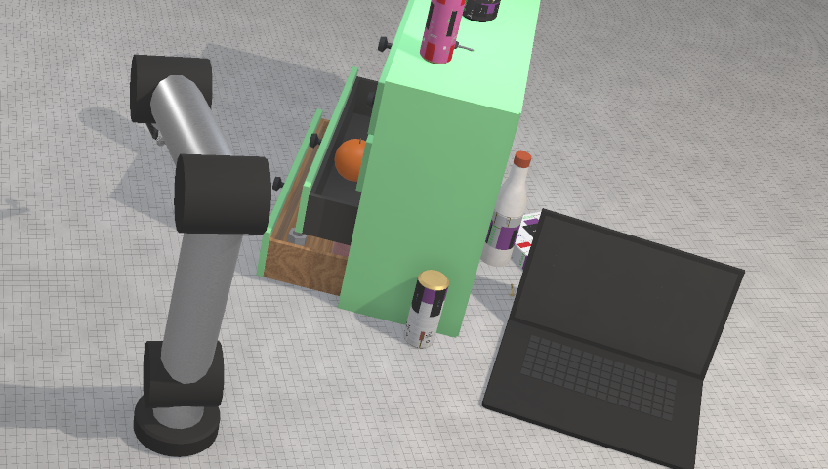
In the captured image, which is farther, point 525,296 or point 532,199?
point 532,199

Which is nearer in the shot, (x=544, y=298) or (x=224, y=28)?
(x=544, y=298)

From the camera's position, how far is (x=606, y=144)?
297.0 centimetres

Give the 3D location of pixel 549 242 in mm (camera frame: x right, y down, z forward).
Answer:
(233, 14, 2293)

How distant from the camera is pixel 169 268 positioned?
2.31 meters

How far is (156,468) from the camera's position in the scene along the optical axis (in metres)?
1.93

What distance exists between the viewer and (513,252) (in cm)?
253.1

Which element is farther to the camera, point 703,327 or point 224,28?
point 224,28

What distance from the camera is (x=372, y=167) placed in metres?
2.14

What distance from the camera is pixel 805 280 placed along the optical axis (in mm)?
2676

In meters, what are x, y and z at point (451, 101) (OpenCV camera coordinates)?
(0.058, -0.206, 2.056)

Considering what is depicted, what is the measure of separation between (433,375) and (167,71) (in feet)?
2.29

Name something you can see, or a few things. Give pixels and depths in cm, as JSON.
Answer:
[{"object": "laptop", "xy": [612, 339], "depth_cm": 233.4}, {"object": "can", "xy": [426, 309], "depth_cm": 221.4}]

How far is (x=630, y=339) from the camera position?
232.7 cm

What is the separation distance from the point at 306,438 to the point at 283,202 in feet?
1.60

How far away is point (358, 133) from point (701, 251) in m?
0.73

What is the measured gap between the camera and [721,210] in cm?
283.4

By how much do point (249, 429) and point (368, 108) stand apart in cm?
80.5
